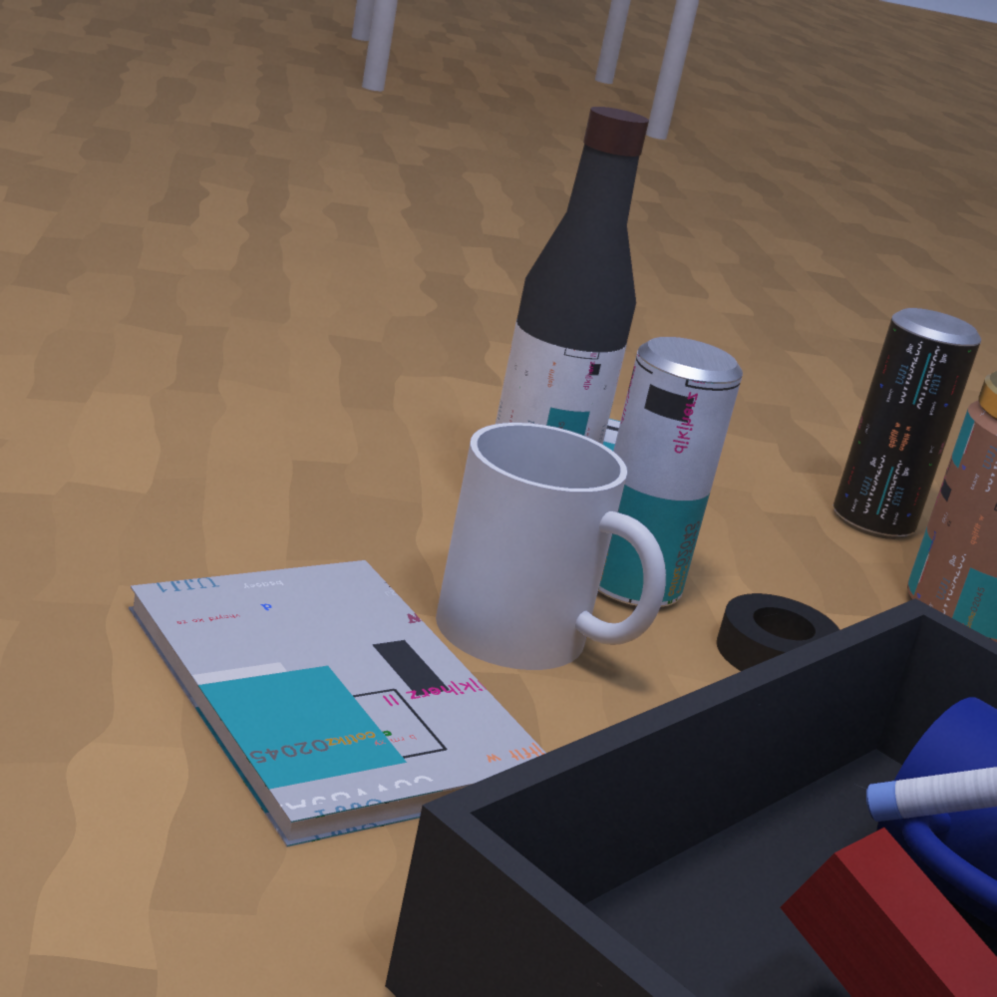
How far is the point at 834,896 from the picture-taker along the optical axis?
48.7 cm

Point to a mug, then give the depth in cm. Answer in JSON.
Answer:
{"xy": [539, 548], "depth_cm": 67.8}

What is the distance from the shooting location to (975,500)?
2.611 feet

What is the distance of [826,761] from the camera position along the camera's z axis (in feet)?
2.17

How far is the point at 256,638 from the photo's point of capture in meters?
0.66

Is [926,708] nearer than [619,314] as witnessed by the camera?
Yes

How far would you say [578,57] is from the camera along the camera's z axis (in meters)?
2.53

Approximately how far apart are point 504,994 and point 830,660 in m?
0.22

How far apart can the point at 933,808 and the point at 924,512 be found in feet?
1.51

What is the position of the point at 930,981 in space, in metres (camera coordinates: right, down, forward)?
(0.134, 0.149, 0.467)

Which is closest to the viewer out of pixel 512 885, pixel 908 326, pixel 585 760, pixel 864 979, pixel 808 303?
pixel 512 885

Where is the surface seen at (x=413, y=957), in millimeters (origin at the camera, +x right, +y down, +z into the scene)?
(-28, 149, 490)

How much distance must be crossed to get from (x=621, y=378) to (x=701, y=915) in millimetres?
592

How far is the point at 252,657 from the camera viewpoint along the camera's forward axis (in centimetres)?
64.8

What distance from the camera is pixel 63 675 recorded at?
2.069ft

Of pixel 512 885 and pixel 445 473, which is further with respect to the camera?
pixel 445 473

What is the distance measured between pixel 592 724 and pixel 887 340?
35.0 cm

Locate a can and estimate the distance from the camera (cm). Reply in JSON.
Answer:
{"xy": [669, 457], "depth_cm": 74.1}

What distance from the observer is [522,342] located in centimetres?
79.0
